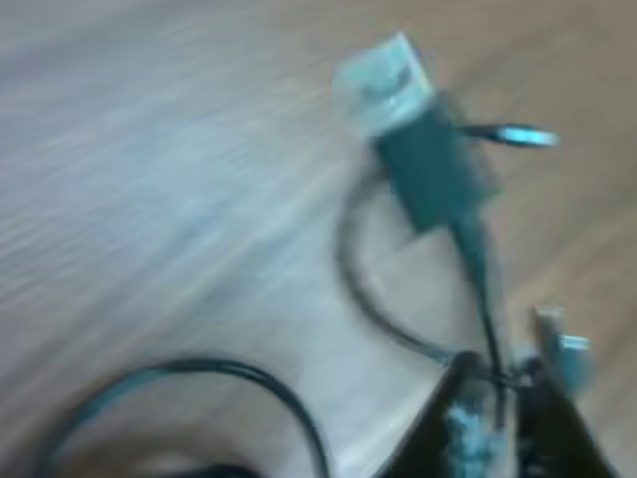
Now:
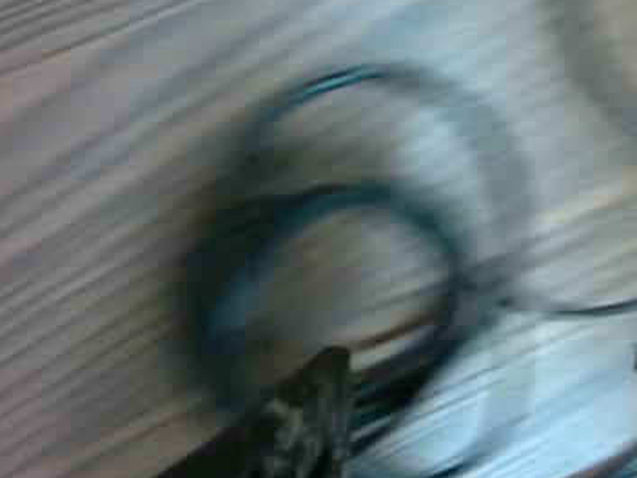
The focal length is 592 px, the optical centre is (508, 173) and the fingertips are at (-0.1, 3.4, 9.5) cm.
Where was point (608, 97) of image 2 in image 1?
[395, 327]
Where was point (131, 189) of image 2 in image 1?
out of view
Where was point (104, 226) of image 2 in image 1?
out of view
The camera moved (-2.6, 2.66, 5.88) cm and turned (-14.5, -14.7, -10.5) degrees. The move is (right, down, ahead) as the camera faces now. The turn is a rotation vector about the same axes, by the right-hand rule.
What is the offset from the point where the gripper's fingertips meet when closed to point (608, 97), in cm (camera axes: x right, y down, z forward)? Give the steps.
In image 1: (395, 327)
Lens distortion: small
With the camera's turn undone = (395, 327) rotated by (14.5, 14.7, 10.5) degrees = (538, 164)
Shift in x = 538 − 608 = -70 px
Pixels from centre = 538 − 508 = 30 px
Depth = (focal length × move right − pixels from centre × move ahead) ÷ shift = (592 × (-2.6) − 30 × 5.88) ÷ (-70) = (-1539.2 − 176.4) ÷ (-70) = -1715.6 ÷ (-70) = 24.5 cm
Right of the camera = (x − centre x) × depth ÷ focal length = (608 − 508) × 24.5 ÷ 592 = 4.1 cm
Down from the camera = (y − centre y) × depth ÷ focal length = (97 − 173) × 24.5 ÷ 592 = -3.1 cm
From the fingertips = (right, down, depth) − fingertips = (4.1, -3.1, 24.5) − (-0.1, 3.4, 9.5) = (4.2, -6.5, 15.0) cm
Between the fingers? no
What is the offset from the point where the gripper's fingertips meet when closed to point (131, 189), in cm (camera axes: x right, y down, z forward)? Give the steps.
In image 1: out of view, so can't triangulate
Depth ≈ 20.1 cm
Right of the camera = (x − centre x) × depth ÷ focal length = (131 − 508) × 20.1 ÷ 592 = -12.8 cm
Down from the camera = (y − centre y) × depth ÷ focal length = (189 − 173) × 20.1 ÷ 592 = 0.5 cm
From the fingertips = (right, down, depth) − fingertips = (-12.8, 0.5, 20.1) − (-0.1, 3.4, 9.5) = (-12.7, -2.9, 10.6) cm
Between the fingers? no
